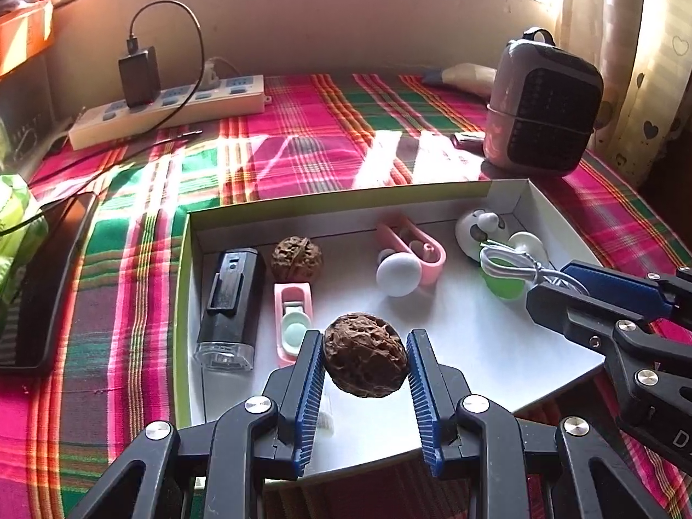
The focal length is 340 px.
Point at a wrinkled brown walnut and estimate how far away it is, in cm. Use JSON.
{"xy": [366, 359], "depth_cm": 10.1}
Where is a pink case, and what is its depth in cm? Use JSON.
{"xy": [387, 238], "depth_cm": 20.5}
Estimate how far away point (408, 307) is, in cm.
18.7
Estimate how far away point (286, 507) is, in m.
0.110
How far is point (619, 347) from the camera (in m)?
0.084
